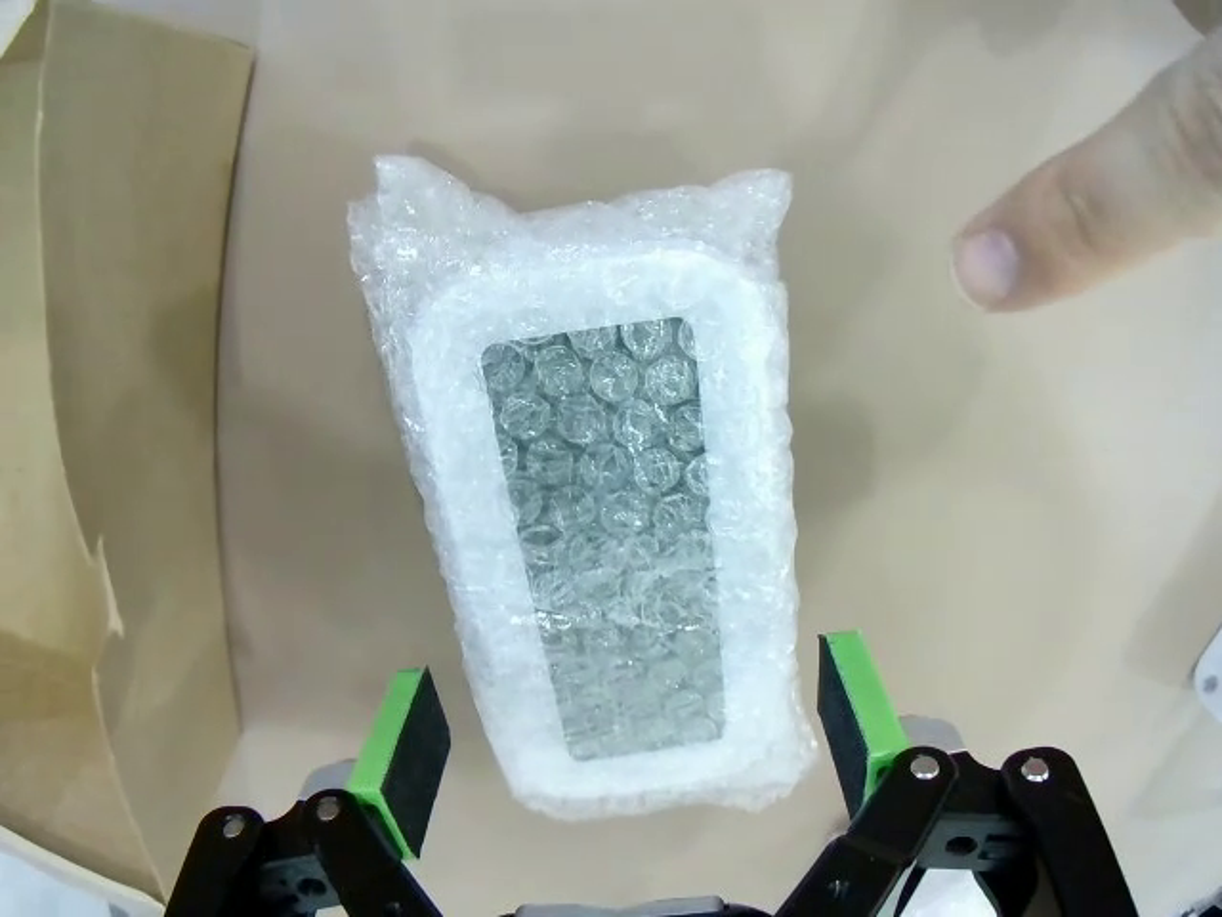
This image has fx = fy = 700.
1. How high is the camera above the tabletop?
Roughly 18.3 centimeters
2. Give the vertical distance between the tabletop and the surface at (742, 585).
Roughly 5.7 centimeters
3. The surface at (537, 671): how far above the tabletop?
Roughly 5.8 centimeters
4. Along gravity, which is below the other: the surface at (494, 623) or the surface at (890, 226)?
The surface at (890, 226)
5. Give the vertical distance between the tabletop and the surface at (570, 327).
Roughly 5.7 centimeters
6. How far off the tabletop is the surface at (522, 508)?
Roughly 5.7 centimeters
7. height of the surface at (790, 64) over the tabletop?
Roughly 0.0 centimeters
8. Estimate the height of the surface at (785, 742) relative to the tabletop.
Roughly 5.7 centimeters
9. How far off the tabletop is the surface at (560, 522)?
Roughly 5.7 centimeters
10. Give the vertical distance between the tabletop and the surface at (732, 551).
Roughly 5.6 centimeters
